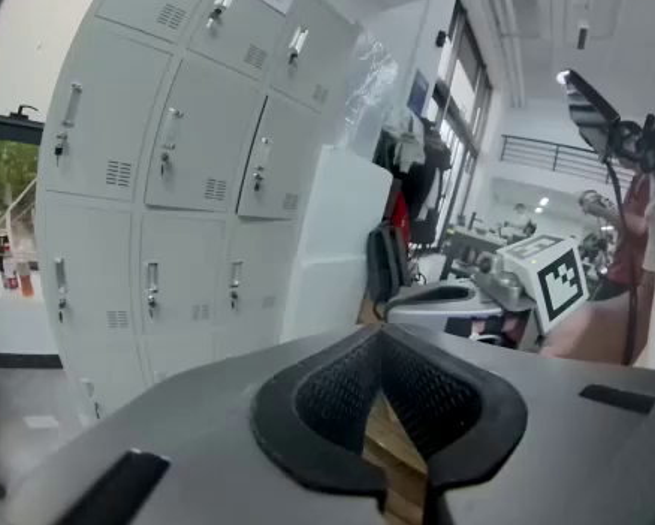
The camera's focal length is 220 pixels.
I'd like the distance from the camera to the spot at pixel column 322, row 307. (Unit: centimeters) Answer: It's about 120.2 centimeters away.
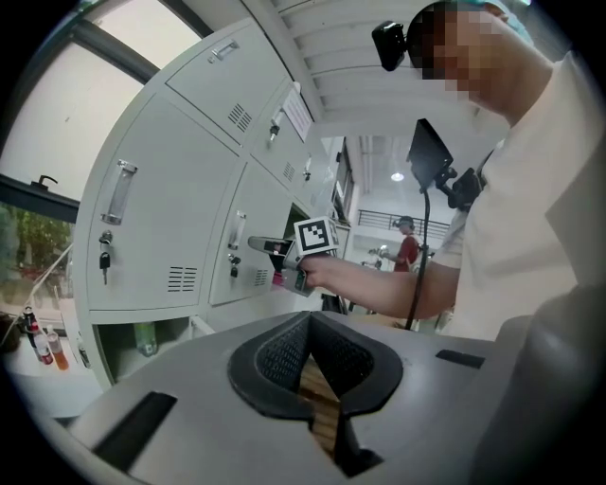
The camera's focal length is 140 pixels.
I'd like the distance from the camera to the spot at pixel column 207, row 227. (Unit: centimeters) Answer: It's about 31.3 centimeters away.
